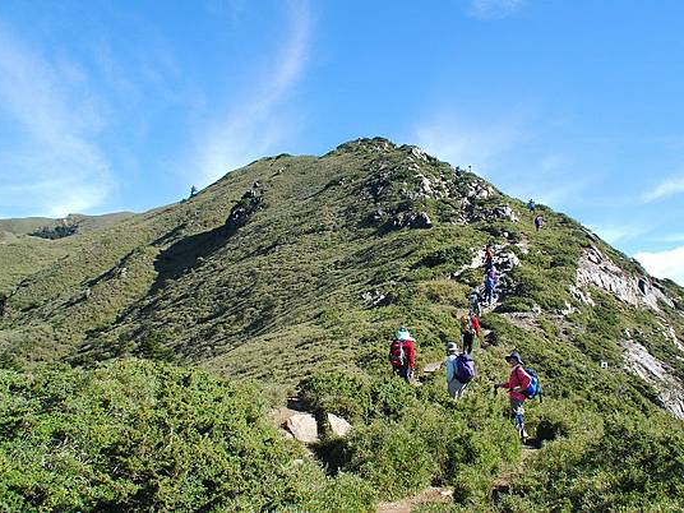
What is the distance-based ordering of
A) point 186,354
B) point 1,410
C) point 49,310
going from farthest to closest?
point 49,310
point 186,354
point 1,410

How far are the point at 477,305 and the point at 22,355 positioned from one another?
4537 centimetres

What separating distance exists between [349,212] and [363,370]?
135 ft

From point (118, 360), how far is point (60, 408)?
139 inches

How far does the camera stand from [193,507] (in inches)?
255

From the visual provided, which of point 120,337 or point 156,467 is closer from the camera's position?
point 156,467

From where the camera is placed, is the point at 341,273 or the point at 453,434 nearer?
the point at 453,434

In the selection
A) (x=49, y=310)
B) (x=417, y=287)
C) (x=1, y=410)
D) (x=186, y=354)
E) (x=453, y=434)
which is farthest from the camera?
(x=49, y=310)

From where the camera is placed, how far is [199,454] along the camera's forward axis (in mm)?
7001

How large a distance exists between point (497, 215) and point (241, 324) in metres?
24.4

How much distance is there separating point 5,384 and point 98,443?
1.72 m

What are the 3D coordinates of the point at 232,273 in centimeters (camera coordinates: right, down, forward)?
(-1062, 168, 5125)

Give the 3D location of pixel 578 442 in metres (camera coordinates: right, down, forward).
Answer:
(4.59, 3.60, 10.05)

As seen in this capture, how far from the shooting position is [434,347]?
1871cm

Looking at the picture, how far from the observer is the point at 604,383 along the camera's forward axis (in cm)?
2068

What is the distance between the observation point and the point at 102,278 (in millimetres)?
70347

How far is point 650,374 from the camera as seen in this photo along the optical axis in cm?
2519

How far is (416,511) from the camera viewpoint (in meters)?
7.98

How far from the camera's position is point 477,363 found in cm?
1799

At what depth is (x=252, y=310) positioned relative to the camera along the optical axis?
126ft

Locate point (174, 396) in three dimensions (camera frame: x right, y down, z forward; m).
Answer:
(-2.68, 2.24, 8.43)

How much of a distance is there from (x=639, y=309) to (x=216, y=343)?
29.1 meters

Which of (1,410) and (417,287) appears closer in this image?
(1,410)
